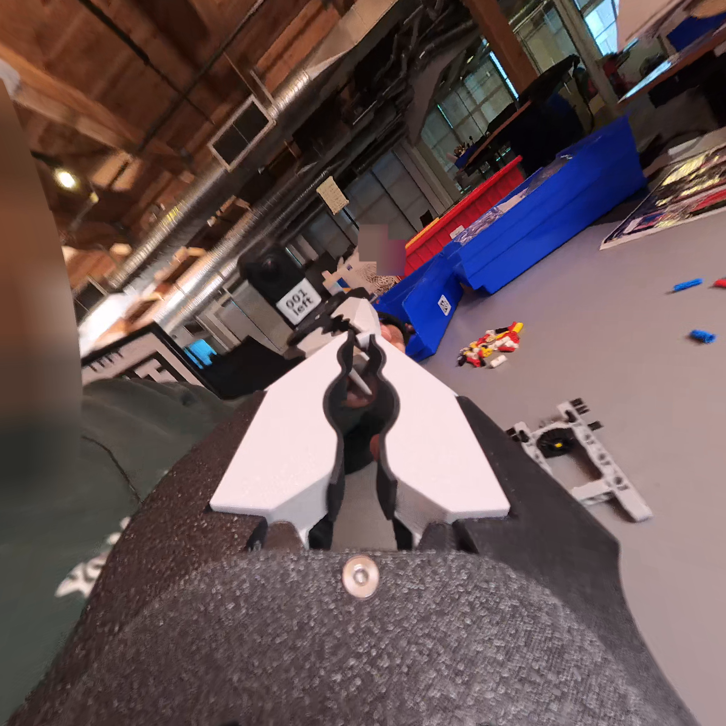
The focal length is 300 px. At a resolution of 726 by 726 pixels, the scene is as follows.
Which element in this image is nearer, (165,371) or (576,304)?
(576,304)

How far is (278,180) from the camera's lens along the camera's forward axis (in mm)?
4995

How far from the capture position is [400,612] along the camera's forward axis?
1.79 inches

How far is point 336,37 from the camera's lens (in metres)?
2.993

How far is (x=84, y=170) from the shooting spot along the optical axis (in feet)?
9.665

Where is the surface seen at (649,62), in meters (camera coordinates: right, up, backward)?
(3.889, 4.085, -4.141)

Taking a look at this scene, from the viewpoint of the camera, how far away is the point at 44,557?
0.188 m

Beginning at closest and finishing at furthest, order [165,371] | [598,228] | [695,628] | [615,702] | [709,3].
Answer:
[615,702] < [695,628] < [709,3] < [598,228] < [165,371]

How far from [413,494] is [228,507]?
0.129ft

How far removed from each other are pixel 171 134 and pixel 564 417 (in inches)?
178.32

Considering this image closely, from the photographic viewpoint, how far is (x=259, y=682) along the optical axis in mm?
39

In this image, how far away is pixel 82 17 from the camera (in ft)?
6.829

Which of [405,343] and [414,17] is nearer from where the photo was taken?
[405,343]

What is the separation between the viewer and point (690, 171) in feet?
1.315

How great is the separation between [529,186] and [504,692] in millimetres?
776

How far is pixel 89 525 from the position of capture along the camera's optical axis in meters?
0.213

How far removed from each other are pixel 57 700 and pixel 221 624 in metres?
0.022

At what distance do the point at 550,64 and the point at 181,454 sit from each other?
7167 millimetres

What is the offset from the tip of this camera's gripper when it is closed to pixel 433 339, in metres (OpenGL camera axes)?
(0.121, 0.026, -0.365)

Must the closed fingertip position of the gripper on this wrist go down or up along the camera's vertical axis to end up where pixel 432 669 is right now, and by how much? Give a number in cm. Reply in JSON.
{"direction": "down", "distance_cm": 5.5}

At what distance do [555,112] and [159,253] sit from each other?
178.42 inches

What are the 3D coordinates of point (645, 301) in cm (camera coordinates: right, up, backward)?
(25.0, 5.4, -26.9)

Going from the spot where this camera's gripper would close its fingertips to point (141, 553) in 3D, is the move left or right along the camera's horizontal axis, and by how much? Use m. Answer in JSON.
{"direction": "left", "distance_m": 0.041}

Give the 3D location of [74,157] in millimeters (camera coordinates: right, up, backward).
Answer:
(-2644, 1882, -2790)

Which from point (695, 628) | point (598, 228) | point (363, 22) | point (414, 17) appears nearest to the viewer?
point (695, 628)

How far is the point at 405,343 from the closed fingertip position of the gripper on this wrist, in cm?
19.6

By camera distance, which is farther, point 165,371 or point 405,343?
point 165,371
